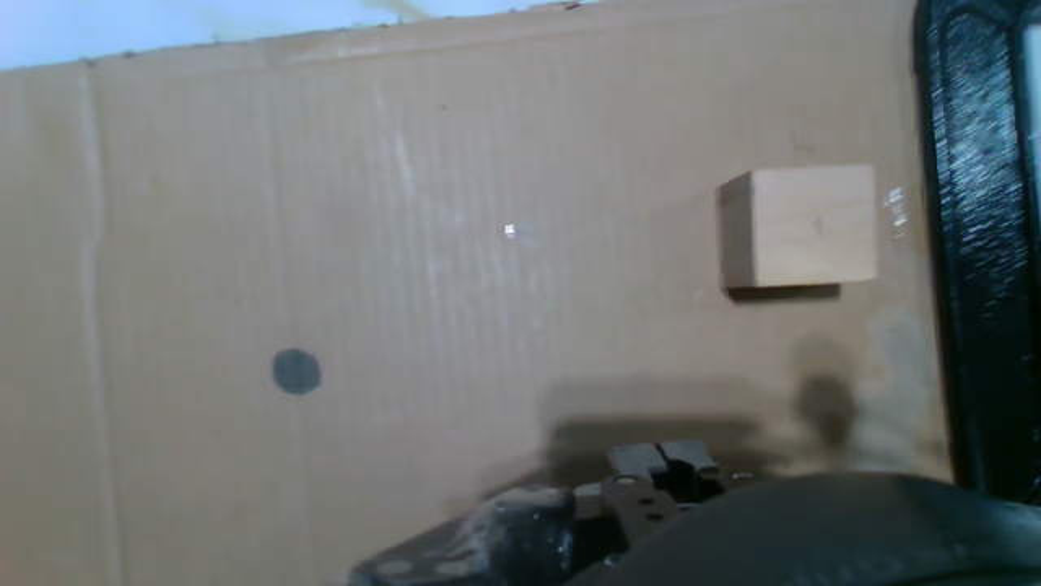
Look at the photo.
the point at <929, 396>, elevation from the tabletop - 0.0 centimeters
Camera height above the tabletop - 34.8 centimeters
